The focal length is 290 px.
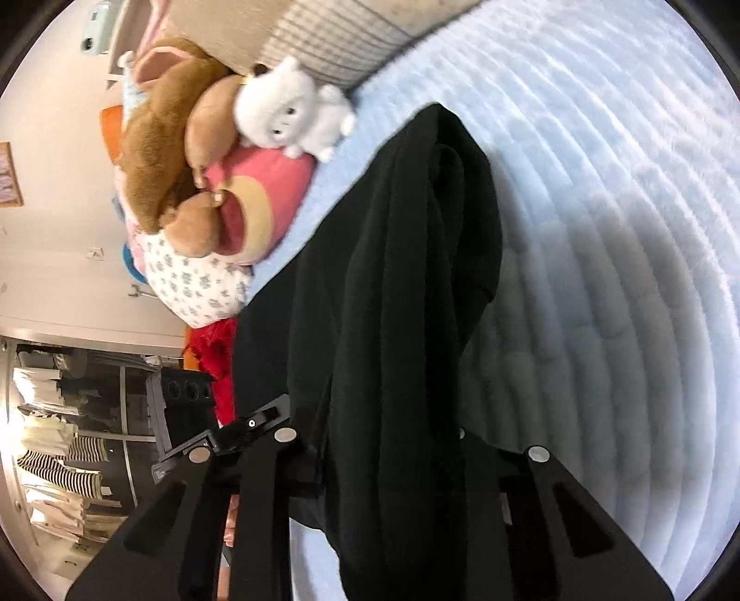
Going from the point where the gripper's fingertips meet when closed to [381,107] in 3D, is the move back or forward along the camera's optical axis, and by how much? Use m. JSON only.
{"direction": "forward", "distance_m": 0.152}

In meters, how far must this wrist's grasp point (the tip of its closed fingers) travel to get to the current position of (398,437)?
0.064

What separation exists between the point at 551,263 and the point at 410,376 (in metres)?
0.101

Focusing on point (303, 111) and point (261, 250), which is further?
point (261, 250)

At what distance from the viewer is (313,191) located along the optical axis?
15.70 inches

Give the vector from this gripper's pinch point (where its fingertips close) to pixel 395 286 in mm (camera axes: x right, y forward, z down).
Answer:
(6, -47, -42)

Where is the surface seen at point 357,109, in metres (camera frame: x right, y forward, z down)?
(-0.017, 0.325, -0.270)

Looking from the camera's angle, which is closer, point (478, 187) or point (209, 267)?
point (478, 187)

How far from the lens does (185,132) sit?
30.0cm

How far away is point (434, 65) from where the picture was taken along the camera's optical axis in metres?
0.212

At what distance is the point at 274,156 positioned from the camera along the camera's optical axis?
1.189 feet

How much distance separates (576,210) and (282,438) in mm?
162

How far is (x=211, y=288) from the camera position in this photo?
615 millimetres

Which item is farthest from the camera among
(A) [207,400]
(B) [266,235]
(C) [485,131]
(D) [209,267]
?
(D) [209,267]

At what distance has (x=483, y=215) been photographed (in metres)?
0.127

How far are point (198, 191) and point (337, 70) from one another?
30.4 centimetres

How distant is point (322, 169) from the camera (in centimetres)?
38.6

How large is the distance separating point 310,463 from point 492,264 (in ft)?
0.376

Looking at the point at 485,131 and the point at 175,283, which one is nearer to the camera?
the point at 485,131

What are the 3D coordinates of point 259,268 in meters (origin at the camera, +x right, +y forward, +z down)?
(-0.237, 0.576, -0.079)

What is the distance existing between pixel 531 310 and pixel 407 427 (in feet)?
0.315

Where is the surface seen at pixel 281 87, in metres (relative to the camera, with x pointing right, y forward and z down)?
(-0.106, 0.255, -0.263)

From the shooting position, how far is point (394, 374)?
7.3 centimetres

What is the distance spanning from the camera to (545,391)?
0.110 m

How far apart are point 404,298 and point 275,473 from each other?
0.060 m

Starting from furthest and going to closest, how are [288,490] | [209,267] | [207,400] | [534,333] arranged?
1. [209,267]
2. [207,400]
3. [534,333]
4. [288,490]

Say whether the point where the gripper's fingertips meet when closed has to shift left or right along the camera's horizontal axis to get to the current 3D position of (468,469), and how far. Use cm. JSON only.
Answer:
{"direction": "right", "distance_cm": 2.5}
